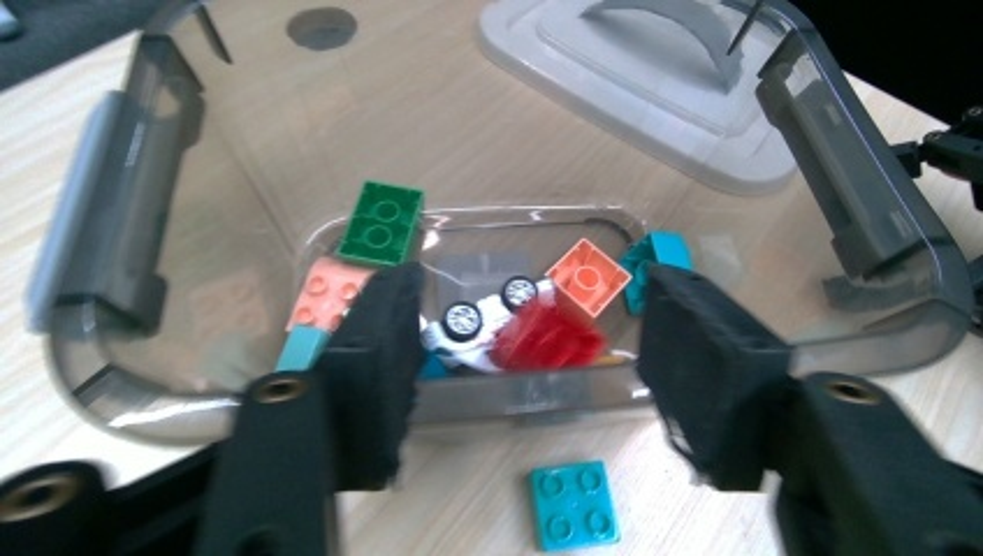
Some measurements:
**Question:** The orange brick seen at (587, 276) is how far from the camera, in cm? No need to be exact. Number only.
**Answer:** 25

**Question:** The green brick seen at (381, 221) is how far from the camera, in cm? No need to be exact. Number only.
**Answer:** 26

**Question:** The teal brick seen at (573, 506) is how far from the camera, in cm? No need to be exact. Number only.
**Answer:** 21

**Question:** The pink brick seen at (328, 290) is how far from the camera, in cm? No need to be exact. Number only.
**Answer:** 24

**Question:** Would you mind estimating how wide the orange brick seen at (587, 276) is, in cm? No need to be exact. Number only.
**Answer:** 3

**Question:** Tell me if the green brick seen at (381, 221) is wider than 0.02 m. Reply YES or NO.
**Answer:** YES

